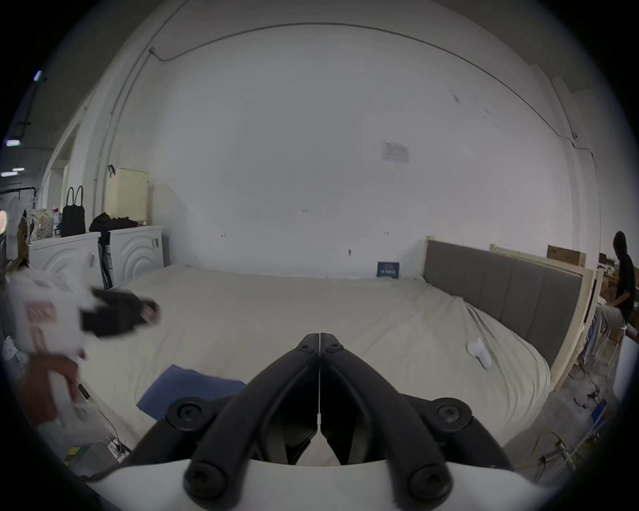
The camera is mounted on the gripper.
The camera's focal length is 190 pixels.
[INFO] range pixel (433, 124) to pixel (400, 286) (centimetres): 143.1
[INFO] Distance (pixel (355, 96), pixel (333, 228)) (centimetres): 113.8
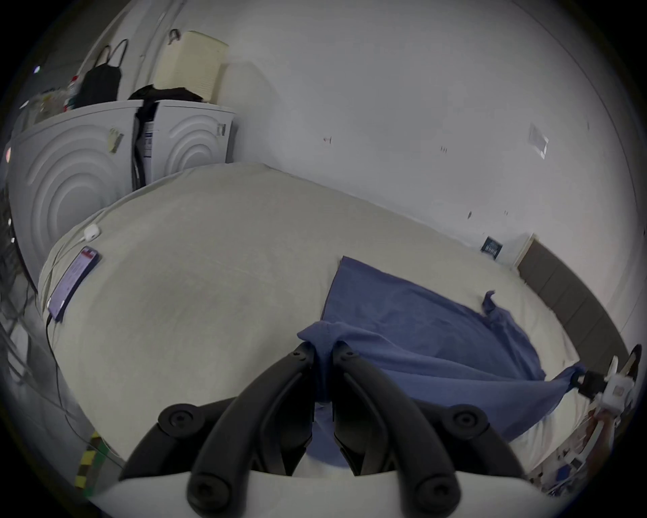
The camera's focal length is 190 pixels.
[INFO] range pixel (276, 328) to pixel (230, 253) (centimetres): 17.3
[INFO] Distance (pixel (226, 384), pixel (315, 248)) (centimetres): 31.4
